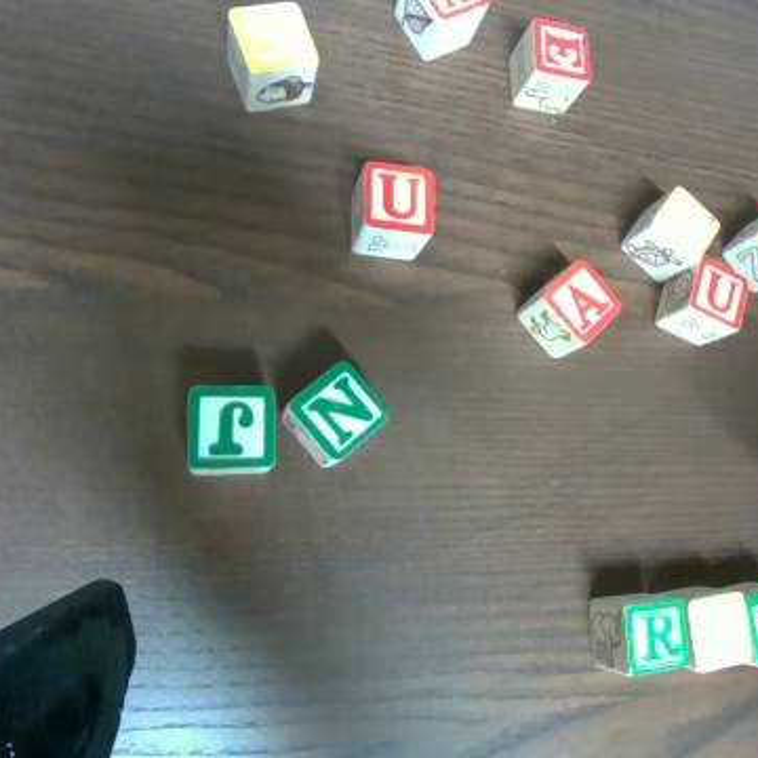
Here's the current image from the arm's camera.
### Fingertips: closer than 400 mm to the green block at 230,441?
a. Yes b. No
a. Yes

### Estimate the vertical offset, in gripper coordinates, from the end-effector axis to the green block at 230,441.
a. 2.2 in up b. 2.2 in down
b. 2.2 in down

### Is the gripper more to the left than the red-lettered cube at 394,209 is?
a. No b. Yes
a. No

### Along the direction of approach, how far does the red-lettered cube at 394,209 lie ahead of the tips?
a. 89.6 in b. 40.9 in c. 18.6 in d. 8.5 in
d. 8.5 in

